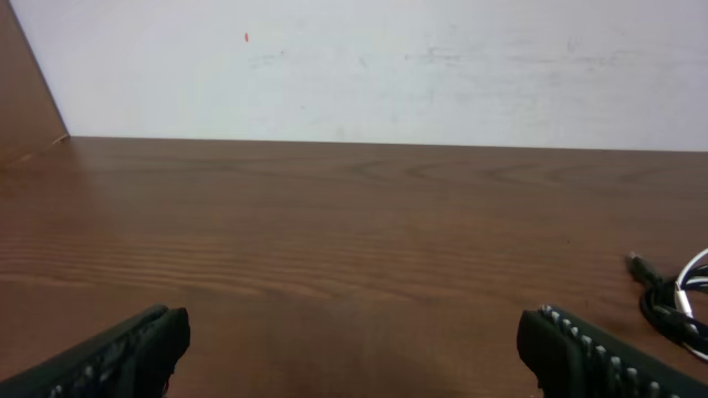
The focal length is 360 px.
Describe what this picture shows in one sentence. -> A mostly bare brown wooden surface lies in front of a white wall, with two black gripper fingers at the bottom and a bundle of black and white cables at the right edge.
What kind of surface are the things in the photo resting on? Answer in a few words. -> A brown wood-grain surface
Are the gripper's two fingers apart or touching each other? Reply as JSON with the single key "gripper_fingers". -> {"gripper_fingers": "apart"}
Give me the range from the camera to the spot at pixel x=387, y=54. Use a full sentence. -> Looking through the camera, the spot at pixel x=387, y=54 is about 54.5cm away.
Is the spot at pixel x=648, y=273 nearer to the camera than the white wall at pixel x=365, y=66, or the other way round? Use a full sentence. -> The nearer to the camera, of the white wall at pixel x=365, y=66 and the spot at pixel x=648, y=273, is the spot at pixel x=648, y=273.
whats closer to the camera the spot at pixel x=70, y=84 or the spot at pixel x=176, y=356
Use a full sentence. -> Measured from the camera, the closer of the spot at pixel x=70, y=84 and the spot at pixel x=176, y=356 is the spot at pixel x=176, y=356.
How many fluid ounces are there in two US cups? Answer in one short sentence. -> Two US cups hold 16 US fluid ounces.
